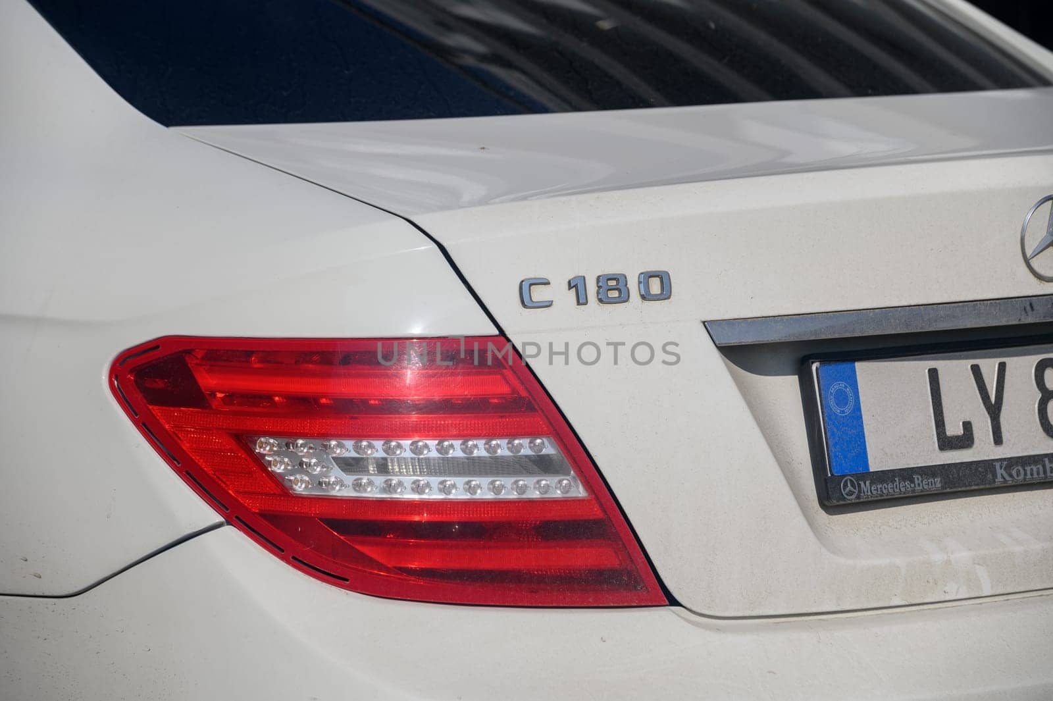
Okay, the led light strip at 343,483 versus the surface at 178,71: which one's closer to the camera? led light strip at 343,483
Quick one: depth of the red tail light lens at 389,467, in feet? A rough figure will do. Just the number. 4
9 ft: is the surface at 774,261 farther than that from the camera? no
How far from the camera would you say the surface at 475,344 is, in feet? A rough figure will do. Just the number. 4
